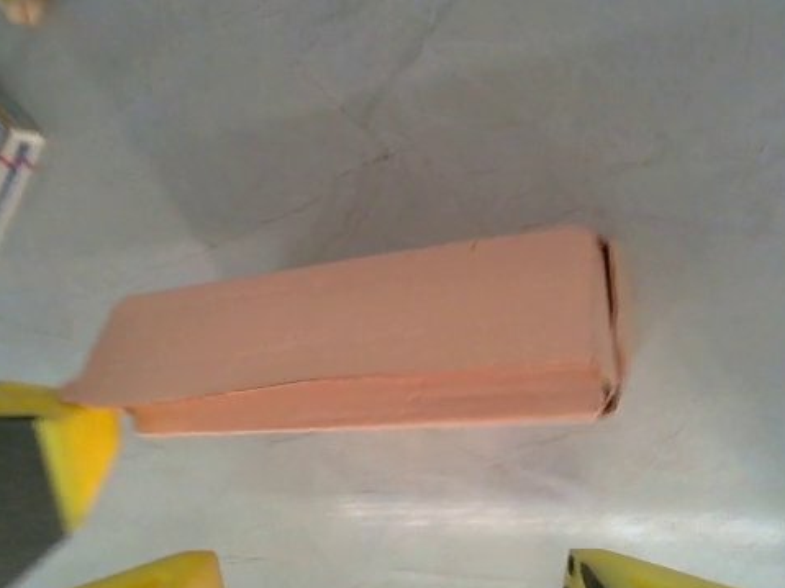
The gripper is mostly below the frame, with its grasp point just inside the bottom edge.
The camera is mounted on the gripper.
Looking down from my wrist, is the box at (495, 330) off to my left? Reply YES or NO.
NO

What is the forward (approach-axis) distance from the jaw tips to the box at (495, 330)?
0.066 meters

